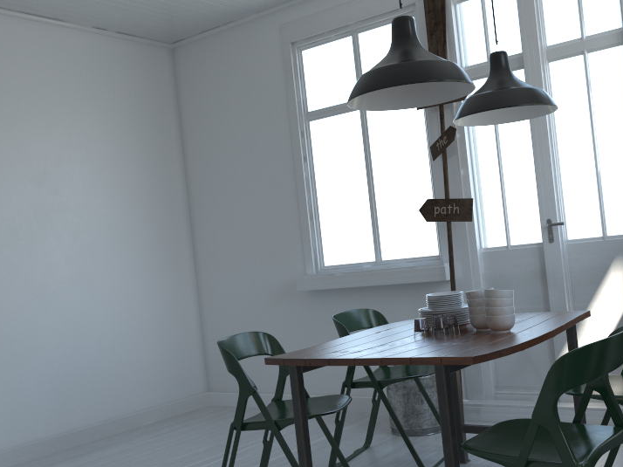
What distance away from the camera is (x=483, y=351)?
315 cm

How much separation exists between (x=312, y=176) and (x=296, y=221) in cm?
43

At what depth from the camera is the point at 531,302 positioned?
577cm

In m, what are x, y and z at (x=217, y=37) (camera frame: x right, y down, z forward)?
(-0.91, -1.89, 7.54)

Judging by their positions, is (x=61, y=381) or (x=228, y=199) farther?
(x=228, y=199)

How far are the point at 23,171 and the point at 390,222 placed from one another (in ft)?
10.1

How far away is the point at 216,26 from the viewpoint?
7490 millimetres

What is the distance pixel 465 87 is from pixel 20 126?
4046 mm

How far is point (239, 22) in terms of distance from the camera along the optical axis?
733cm

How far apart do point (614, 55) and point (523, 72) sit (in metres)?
0.66

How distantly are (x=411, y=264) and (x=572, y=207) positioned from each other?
4.58 ft

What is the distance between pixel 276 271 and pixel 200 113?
1.80m

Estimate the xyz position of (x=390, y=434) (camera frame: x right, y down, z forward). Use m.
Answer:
(0.59, 1.50, 5.74)

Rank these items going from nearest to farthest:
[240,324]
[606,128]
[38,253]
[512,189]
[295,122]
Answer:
[606,128]
[512,189]
[38,253]
[295,122]
[240,324]

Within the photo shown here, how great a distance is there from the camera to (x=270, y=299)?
7.27 m

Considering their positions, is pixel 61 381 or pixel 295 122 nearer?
pixel 61 381

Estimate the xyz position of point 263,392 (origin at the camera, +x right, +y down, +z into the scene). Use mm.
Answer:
(-454, 1517, 7363)

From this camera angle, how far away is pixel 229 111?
749 cm

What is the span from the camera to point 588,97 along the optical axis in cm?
546

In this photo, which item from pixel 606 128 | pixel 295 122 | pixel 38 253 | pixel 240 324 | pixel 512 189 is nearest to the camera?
pixel 606 128

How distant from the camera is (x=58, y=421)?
6446 mm

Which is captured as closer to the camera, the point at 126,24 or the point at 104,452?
the point at 104,452

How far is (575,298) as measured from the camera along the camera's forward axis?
18.3 ft
